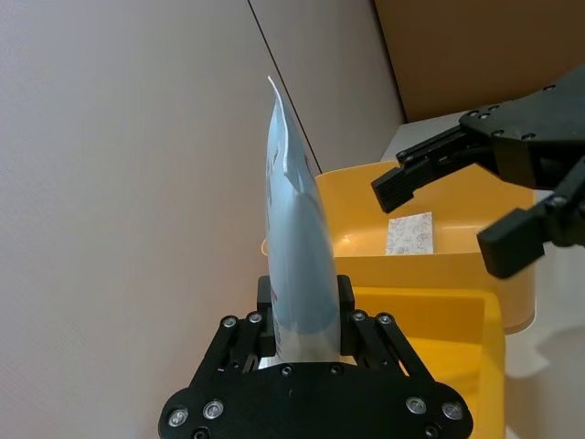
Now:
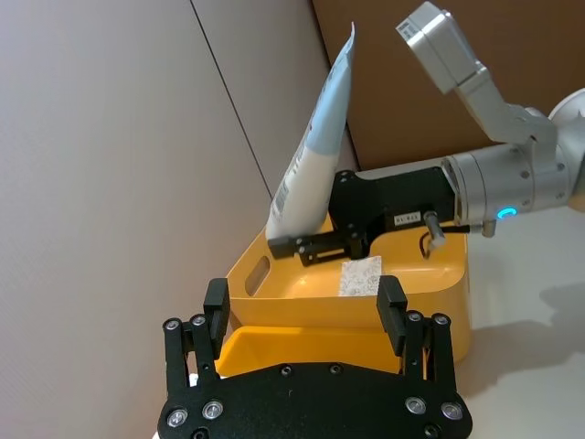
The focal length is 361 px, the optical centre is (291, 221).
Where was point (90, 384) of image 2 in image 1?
[139, 339]
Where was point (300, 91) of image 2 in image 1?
[341, 37]
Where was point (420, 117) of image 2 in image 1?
[476, 58]
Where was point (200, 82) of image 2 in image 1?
[233, 30]
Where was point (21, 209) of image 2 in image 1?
[60, 169]
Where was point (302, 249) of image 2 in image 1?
moved
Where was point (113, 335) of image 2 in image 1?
[158, 292]
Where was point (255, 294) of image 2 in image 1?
hidden
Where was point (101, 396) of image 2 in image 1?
[150, 350]
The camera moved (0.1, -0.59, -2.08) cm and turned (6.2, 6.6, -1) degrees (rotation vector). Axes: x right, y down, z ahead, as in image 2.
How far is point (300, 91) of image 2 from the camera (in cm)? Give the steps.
Match in image 1: (341, 37)
Lens distortion: small
Without the rotation = (341, 37) rotated by (-6.2, -6.6, 1) degrees = (300, 86)
Parallax in y = 86 - 91 = -5 px, too small to triangulate
Estimated depth ~ 75.1 cm
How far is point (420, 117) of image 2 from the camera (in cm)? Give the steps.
Match in image 1: (476, 58)
Lens distortion: small
Without the rotation = (476, 58) rotated by (-6.2, -6.6, 1) degrees = (422, 112)
Parallax in y = 112 - 117 = -5 px, too small to triangulate
Estimated depth ~ 87.6 cm
